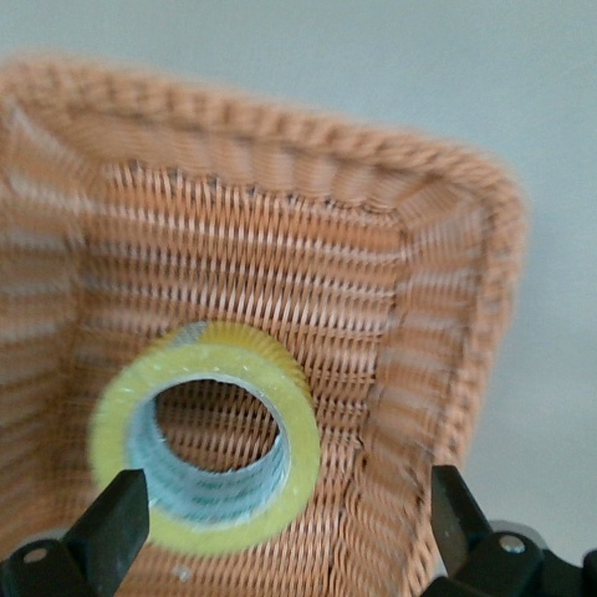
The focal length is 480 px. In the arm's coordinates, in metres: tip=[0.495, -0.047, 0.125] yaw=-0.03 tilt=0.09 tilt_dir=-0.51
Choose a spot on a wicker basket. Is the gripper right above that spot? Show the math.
Wicker basket: at (128, 204)
Spot straight below the gripper: (286, 413)
Error right in the picture ~ -0.077 m
Error up in the picture ~ 0.096 m
Picture right, in the arm's axes = (cos(yaw), sin(yaw)) = (cos(-0.03), sin(-0.03)) = (1.000, -0.030)
Picture up, in the arm's axes = (-sin(yaw), cos(yaw)) = (0.030, 1.000)
Move = error right * picture right + error up * picture up = -0.077 * (1.000, -0.030) + 0.096 * (0.030, 1.000) = (-0.074, 0.098) m
Target = tip + move = (0.495, -0.047) + (-0.074, 0.098) = (0.421, 0.051) m
Distance to move = sqrt((-0.074)**2 + 0.098**2) = 0.123 m
Lined up (within 0.02 m)? 0.123 >= 0.02, so no
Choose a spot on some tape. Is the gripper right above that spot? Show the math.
Tape: at (207, 513)
Spot straight below the gripper: (286, 413)
Error right in the picture ~ -0.041 m
Error up in the picture ~ -0.058 m
Picture right, in the arm's axes = (cos(yaw), sin(yaw)) = (cos(-0.03), sin(-0.03)) = (1.000, -0.030)
Picture up, in the arm's axes = (-sin(yaw), cos(yaw)) = (0.030, 1.000)
Move = error right * picture right + error up * picture up = -0.041 * (1.000, -0.030) + (-0.058) * (0.030, 1.000) = (-0.043, -0.057) m
Target = tip + move = (0.495, -0.047) + (-0.043, -0.057) = (0.452, -0.104) m
Distance to move = sqrt((-0.043)**2 + (-0.057)**2) = 0.071 m
Lined up (within 0.02 m)? 0.071 >= 0.02, so no
